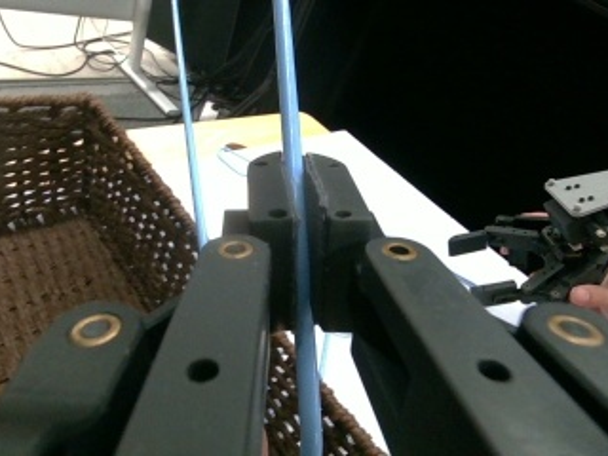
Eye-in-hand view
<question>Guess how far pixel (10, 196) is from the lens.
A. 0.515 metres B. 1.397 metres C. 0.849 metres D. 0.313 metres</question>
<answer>D</answer>
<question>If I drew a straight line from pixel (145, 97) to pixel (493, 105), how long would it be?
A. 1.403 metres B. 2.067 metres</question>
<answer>A</answer>
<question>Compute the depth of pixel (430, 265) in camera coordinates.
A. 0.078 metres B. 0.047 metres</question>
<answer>A</answer>
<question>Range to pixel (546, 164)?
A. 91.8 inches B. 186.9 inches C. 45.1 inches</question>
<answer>C</answer>
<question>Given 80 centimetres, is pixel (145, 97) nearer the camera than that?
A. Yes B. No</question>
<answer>B</answer>
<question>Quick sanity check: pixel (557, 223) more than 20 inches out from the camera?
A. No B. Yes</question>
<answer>A</answer>
